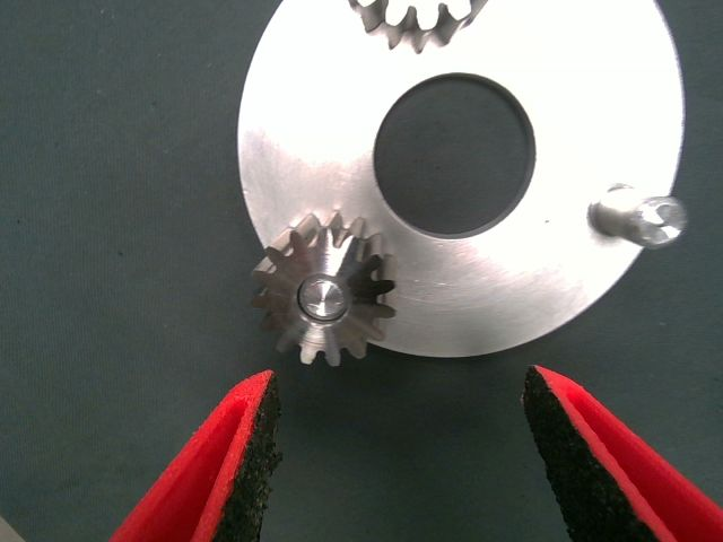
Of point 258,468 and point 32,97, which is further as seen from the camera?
point 32,97

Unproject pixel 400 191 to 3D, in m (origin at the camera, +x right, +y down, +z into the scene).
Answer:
(0.012, -0.028, 0.140)

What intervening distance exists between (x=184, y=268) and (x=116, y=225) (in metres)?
0.027

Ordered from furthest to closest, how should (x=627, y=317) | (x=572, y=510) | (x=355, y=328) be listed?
(x=627, y=317) > (x=355, y=328) > (x=572, y=510)

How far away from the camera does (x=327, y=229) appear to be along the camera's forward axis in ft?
0.388

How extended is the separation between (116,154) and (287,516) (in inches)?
6.26

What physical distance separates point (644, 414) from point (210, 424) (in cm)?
15.9

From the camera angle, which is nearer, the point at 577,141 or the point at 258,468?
the point at 258,468

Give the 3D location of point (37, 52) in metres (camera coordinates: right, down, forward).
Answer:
(-0.103, -0.072, 0.136)

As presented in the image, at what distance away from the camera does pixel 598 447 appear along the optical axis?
0.067 meters

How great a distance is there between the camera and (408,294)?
5.81 inches

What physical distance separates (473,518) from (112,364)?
0.526ft

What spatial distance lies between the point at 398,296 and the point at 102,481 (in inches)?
6.09

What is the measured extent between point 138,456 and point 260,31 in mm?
171

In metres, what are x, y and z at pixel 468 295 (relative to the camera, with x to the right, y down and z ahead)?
(0.035, 0.005, 0.146)

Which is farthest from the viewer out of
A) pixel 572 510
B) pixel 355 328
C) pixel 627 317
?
pixel 627 317

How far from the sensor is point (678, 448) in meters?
0.165

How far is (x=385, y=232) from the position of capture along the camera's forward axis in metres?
0.139

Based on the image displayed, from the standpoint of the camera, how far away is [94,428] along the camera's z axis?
7.03 inches

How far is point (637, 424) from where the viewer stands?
16.3 centimetres

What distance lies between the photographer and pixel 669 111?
12.5 centimetres

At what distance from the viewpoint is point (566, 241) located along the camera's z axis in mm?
138

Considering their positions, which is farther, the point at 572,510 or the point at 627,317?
the point at 627,317
